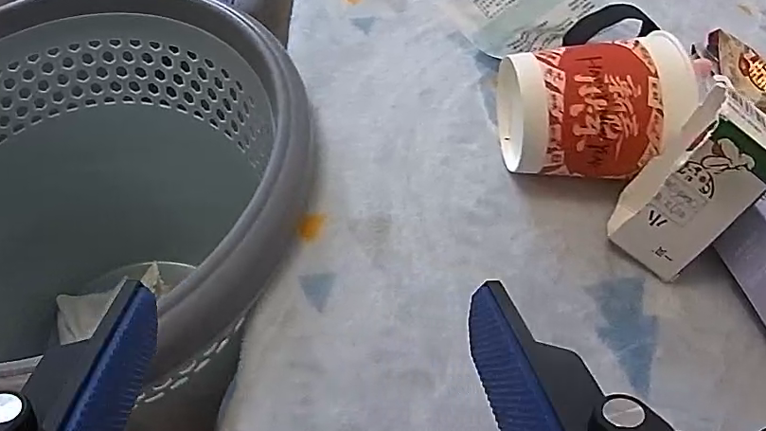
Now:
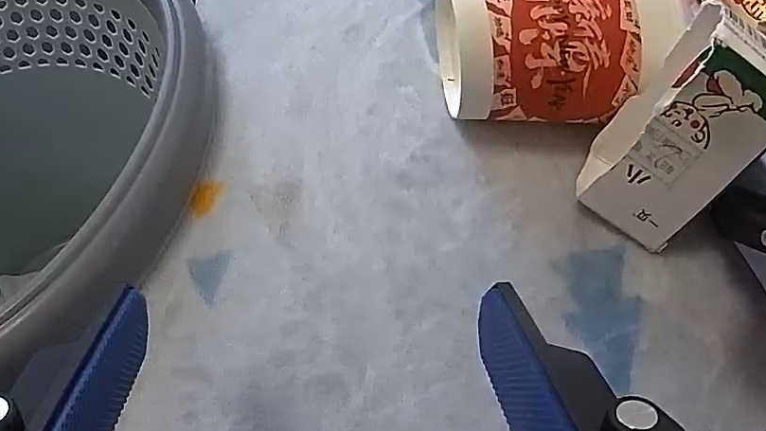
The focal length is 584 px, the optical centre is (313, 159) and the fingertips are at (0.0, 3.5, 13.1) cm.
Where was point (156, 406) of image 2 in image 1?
[275, 392]
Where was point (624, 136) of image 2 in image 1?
[647, 189]
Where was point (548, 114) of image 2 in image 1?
[587, 171]
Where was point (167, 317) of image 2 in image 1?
[284, 321]
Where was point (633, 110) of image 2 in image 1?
[655, 168]
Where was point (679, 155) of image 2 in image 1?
[689, 203]
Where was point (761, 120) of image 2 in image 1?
[754, 177]
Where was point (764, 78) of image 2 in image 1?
[756, 144]
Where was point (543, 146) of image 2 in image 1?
[580, 196]
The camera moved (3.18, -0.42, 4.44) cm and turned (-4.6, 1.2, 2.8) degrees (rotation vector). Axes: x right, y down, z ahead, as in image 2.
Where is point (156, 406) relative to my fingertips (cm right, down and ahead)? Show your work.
Match in image 1: (275, 392)
Lens distortion: too large to triangulate
Depth by eye ≈ 15.2 cm
Right of the camera ≈ -4.5 cm
Down from the camera ≈ 7.1 cm
From the fingertips = (right, down, depth) - fingertips = (-4.5, 7.1, 15.2) - (0.0, 3.5, 13.1) = (-4.5, 3.6, 2.1) cm
Between the fingers? no
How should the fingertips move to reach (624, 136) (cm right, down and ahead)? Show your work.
Match in image 1: (647, 189)
Lens distortion: too large to triangulate
Depth by eye ≈ 16.9 cm
Right of the camera ≈ 10.0 cm
Down from the camera ≈ -0.7 cm
From the fingertips = (right, down, depth) - fingertips = (10.0, -0.7, 16.9) - (0.0, 3.5, 13.1) = (10.0, -4.2, 3.8) cm
Between the fingers? no
